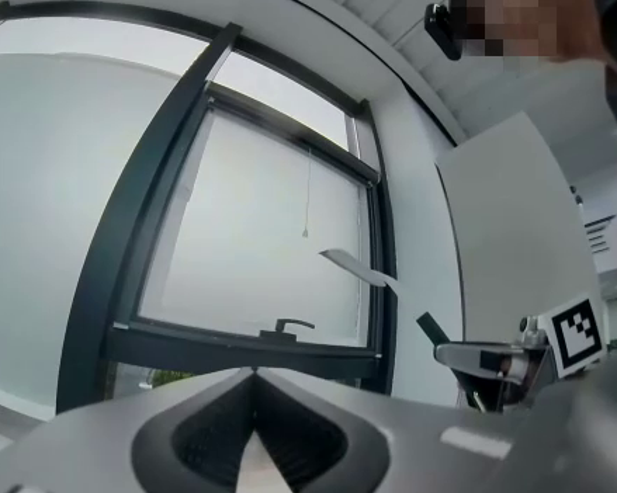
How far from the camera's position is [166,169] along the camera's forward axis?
446 mm

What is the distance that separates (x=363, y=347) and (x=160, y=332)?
0.664m

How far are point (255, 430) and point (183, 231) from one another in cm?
54.3

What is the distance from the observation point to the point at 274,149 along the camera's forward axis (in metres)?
0.821

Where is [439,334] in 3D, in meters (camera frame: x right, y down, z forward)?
(0.166, 0.103, 0.241)

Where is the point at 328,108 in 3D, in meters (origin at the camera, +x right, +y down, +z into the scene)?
(0.151, -0.847, 1.239)

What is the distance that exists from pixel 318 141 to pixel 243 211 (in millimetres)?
431

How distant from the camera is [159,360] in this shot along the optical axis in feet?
1.083

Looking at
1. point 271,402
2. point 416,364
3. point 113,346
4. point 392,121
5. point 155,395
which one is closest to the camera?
point 155,395

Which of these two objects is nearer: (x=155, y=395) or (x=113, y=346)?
(x=155, y=395)

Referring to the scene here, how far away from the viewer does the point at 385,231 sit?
0.929 meters

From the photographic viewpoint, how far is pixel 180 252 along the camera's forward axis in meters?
0.488

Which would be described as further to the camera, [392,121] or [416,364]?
[392,121]

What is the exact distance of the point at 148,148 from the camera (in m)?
0.403

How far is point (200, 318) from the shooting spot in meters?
0.469

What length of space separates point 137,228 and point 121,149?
295 mm

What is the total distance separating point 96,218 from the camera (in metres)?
0.348

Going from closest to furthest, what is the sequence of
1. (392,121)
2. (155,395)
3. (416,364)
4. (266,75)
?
(155,395)
(416,364)
(266,75)
(392,121)

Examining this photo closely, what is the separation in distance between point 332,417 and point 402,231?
37.12 inches

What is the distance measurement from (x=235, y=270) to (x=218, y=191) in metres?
0.255

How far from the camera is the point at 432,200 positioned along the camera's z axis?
83.2cm

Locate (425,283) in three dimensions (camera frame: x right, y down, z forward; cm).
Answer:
(43.0, 12.4, 75.8)

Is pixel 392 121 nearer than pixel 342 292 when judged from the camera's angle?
No
